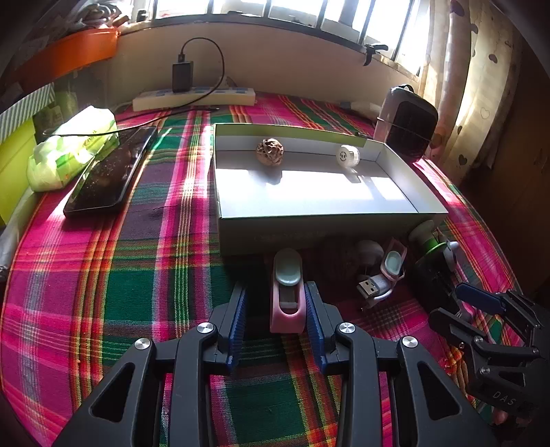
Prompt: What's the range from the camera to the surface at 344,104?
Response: 48.2 centimetres

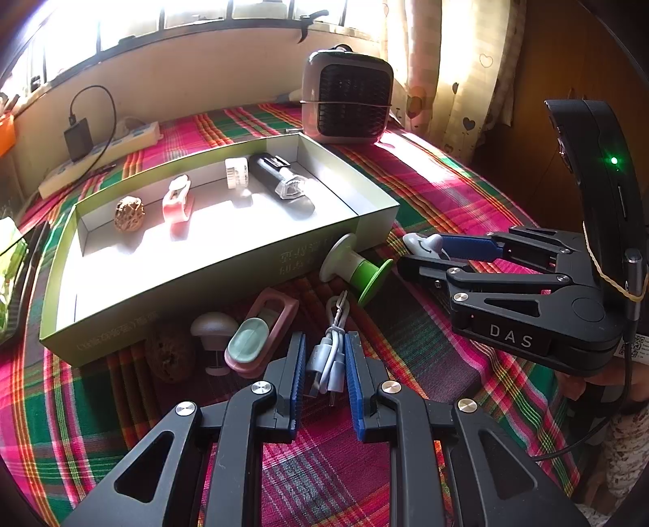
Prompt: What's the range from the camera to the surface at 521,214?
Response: 27.3 centimetres

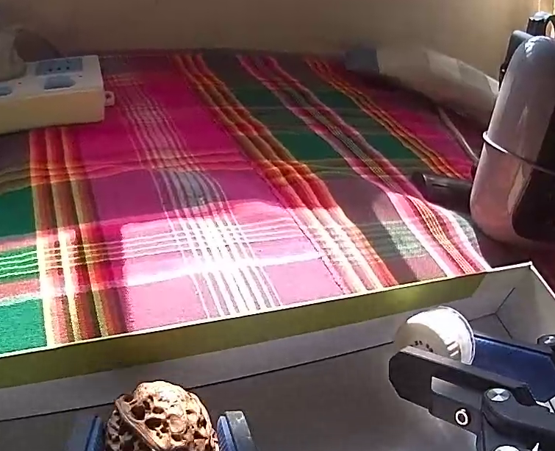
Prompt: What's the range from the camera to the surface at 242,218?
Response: 22.4 centimetres

